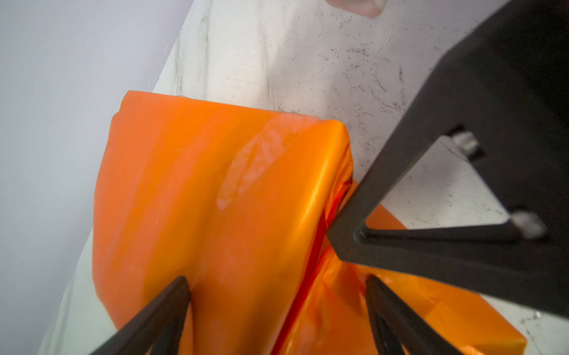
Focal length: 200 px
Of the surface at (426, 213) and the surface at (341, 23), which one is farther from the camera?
surface at (341, 23)

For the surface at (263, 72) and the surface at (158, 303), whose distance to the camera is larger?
surface at (263, 72)

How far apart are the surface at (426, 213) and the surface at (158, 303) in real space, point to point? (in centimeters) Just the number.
14.7

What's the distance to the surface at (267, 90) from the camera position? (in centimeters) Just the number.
20.6

